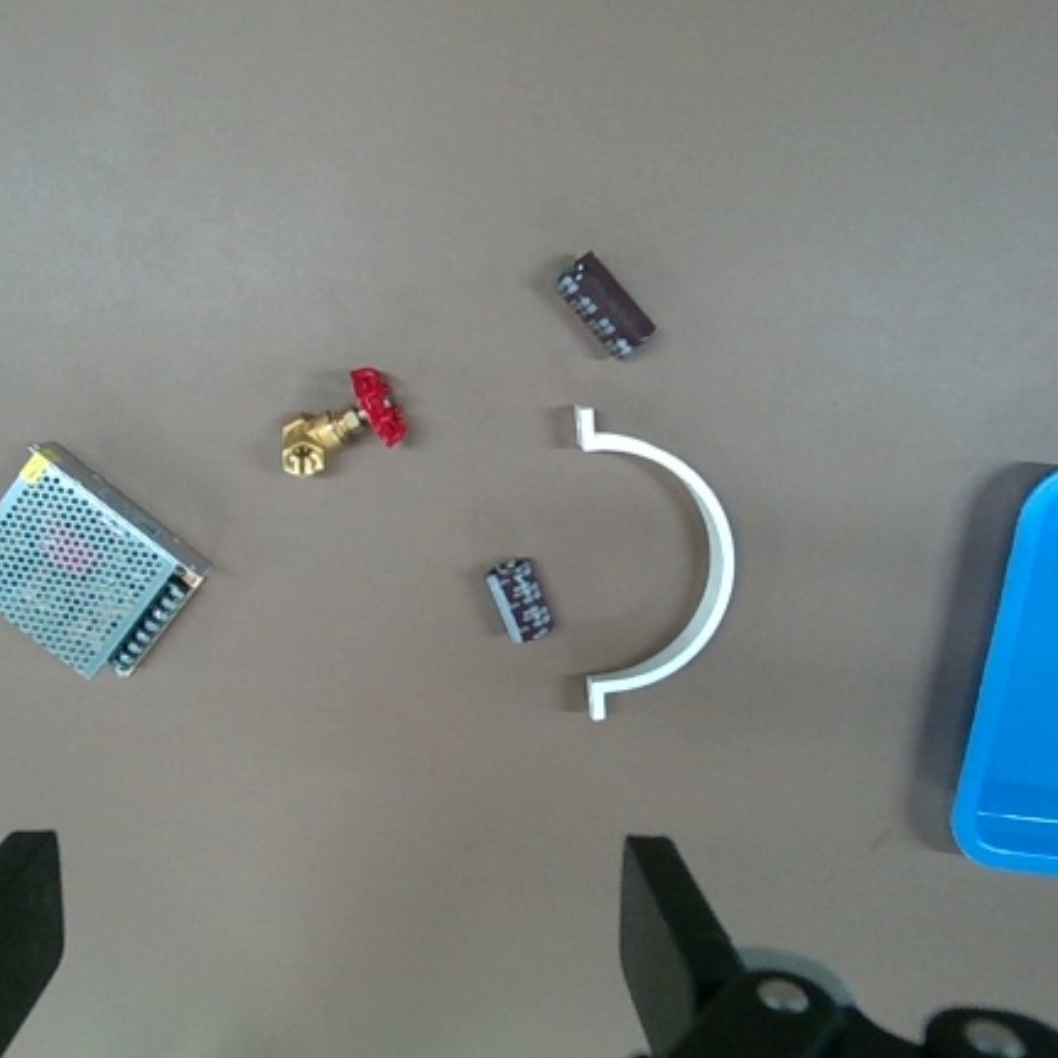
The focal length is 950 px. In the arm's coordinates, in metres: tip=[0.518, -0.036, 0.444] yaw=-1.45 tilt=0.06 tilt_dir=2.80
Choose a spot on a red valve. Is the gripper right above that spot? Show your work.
Red valve: pixel (374, 396)
Where the gripper would land: (402, 529)
Gap right in the picture ≈ -0.014 m
Gap up in the picture ≈ 0.084 m
Picture right, in the arm's axes = (cos(yaw), sin(yaw)) = (cos(-1.45), sin(-1.45)) = (0.121, -0.993)
Picture up, in the arm's axes = (-sin(yaw), cos(yaw)) = (0.993, 0.121)
Move = gap right × picture right + gap up × picture up = -0.014 × (0.121, -0.993) + 0.084 × (0.993, 0.121) = (0.082, 0.024) m
New position = tip + move = (0.518, -0.036) + (0.082, 0.024) = (0.600, -0.012) m
Length of the move = √(0.082² + 0.024²) = 0.085 m
Lined up (within 0.02 m)? 0.085 ≥ 0.02, so no
